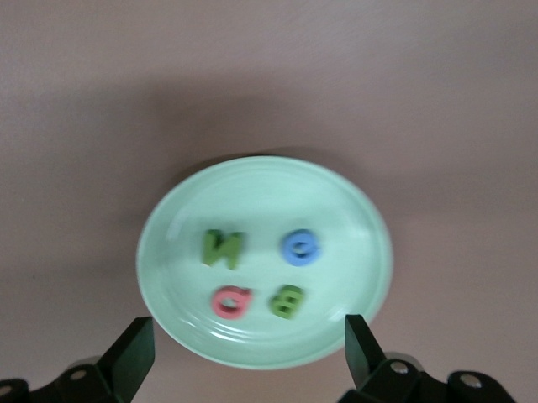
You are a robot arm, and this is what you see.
| planar fingertip move to the green plate at pixel [262, 197] (centimetres; count right and down as positive) | +0.5, -5.3 |
| the green plate at pixel [262, 197] along-axis offset from fingertips (centimetres) | 9.6 |
